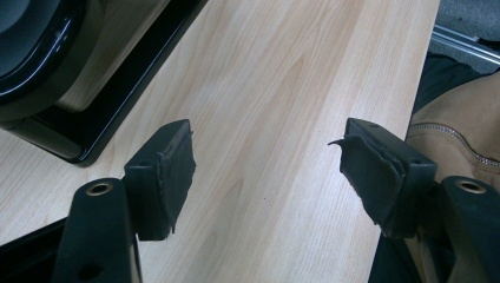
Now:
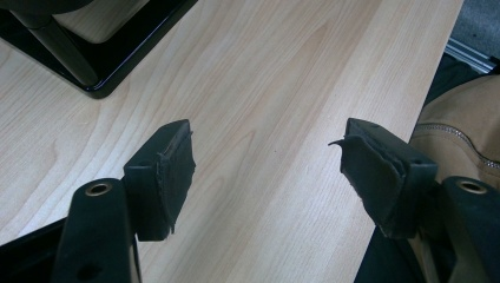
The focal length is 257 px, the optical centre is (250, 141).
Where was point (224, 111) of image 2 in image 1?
[210, 163]
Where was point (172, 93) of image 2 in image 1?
hidden
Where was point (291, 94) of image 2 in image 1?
[275, 137]
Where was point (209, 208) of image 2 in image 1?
[205, 266]
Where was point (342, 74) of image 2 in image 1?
[323, 108]
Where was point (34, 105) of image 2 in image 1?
[23, 182]
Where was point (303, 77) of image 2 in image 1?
[285, 116]
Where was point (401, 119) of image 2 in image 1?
hidden
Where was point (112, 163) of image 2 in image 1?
hidden
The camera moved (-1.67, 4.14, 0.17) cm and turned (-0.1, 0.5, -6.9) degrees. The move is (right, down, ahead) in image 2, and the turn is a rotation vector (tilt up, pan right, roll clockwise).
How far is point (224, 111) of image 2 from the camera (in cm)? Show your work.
In image 1: (210, 163)
Lens distortion: small
Corrected for the turn = (210, 163) rotated by (0.1, -0.5, 6.9) degrees = (205, 157)
Parallax in y = 157 − 111 = 46 px
Pixels from centre = 157 − 141 = 16 px
Depth = (focal length × move down − pixels from centre × move ahead) ÷ parallax = (257 × 4.14 − 16 × 0.17) ÷ 46 = (1063.98 − 2.72) ÷ 46 = 1061.26 ÷ 46 = 23.1 cm
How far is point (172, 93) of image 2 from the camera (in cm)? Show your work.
In image 1: hidden, so can't triangulate
Estimated depth ≈ 22.9 cm
